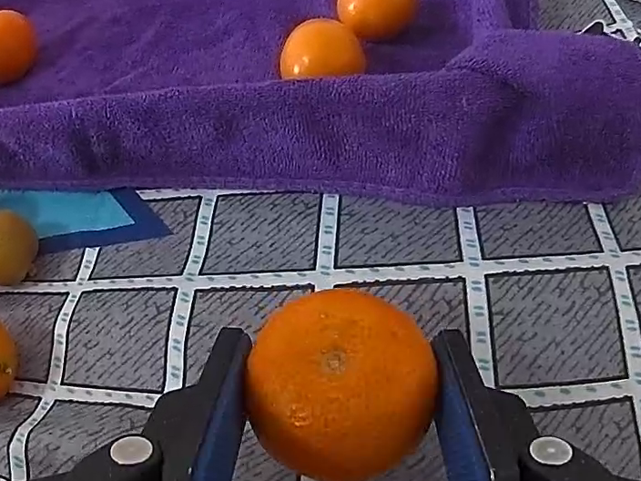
After a horizontal flip of this frame, like a selfie preview, where would the purple towel at [165, 15] appear: right or left?
A) right B) left
A
Would shoving the purple towel at [165, 15] leftward bring it closer to the middle of the picture?
A) no B) yes
A
